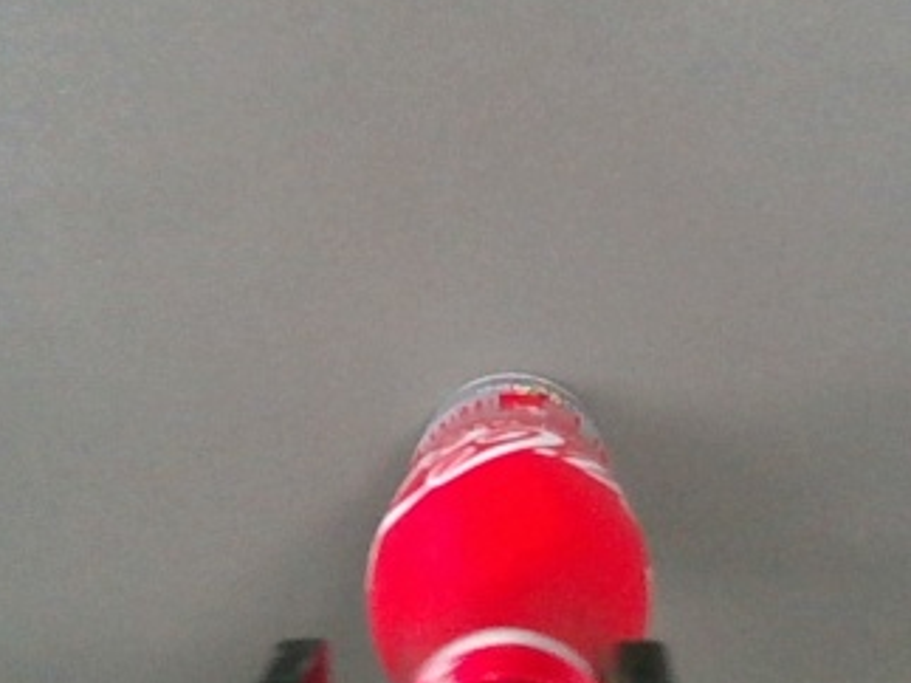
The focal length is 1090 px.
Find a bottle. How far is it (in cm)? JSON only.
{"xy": [511, 577], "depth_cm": 15.8}
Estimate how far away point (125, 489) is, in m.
0.294
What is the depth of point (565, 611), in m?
0.153
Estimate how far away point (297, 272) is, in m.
0.291
